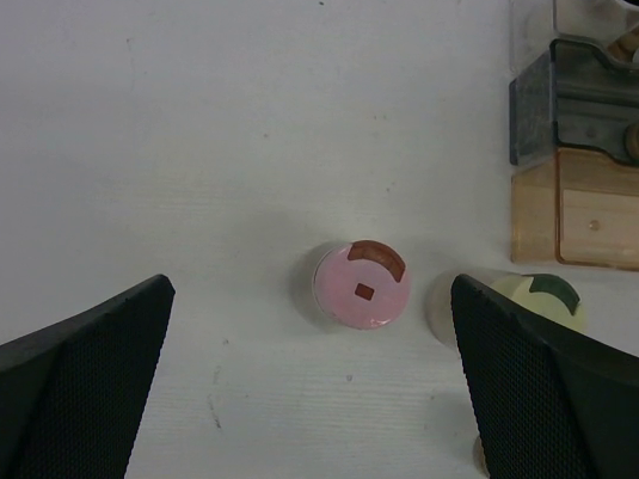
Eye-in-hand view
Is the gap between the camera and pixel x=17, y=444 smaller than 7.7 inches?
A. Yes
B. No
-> A
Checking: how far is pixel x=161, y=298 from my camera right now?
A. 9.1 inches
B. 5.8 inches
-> B
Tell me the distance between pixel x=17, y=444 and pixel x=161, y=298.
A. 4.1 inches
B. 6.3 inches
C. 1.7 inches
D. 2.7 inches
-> D
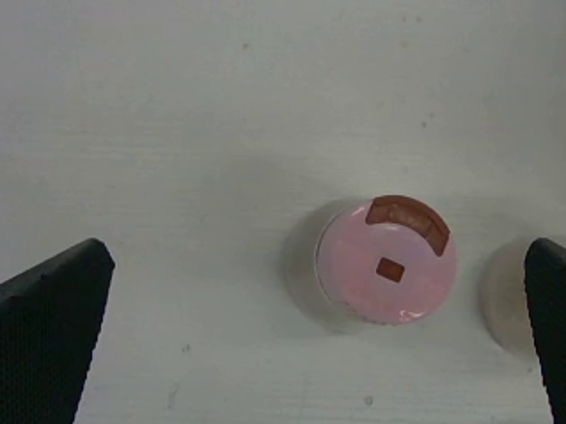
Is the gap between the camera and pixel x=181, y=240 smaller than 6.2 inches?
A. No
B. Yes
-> A
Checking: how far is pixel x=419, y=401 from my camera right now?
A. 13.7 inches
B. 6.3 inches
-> A
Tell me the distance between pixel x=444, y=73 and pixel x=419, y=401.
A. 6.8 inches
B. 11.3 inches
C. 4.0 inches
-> A
